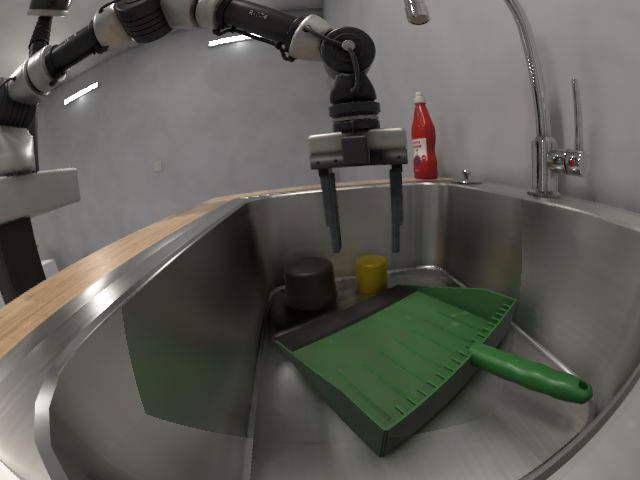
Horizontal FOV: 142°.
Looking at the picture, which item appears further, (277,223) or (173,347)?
(277,223)

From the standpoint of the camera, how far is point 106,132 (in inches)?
73.15

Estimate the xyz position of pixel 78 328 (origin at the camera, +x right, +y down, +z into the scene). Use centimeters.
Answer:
(-9.3, 3.4, 6.4)

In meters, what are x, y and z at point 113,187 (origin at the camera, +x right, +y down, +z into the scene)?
(-2.132, -0.542, 2.027)

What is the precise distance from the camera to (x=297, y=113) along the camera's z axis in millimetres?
2072

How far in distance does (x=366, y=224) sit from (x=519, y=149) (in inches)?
13.20

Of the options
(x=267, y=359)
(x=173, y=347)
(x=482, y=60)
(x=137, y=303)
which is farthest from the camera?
(x=482, y=60)

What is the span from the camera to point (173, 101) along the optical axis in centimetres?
189.7

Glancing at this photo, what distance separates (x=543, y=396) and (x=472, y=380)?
0.282ft

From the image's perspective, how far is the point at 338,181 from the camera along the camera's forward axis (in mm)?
2274

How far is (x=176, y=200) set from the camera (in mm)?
2157

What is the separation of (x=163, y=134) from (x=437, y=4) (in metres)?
2.386

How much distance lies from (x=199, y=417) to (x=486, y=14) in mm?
723

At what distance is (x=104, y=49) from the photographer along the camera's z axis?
0.229 metres

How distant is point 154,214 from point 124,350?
2605 millimetres

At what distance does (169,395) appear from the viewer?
0.337ft

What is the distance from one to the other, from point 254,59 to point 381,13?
158.6 cm

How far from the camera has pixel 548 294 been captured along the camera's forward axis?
217 millimetres

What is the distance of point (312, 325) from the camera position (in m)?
0.352

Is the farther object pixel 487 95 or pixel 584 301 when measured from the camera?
pixel 487 95

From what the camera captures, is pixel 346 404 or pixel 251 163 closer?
pixel 346 404

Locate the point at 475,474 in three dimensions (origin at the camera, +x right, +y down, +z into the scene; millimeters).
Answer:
(119, 180, 112)

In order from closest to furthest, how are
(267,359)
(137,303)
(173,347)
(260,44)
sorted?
(137,303)
(173,347)
(267,359)
(260,44)
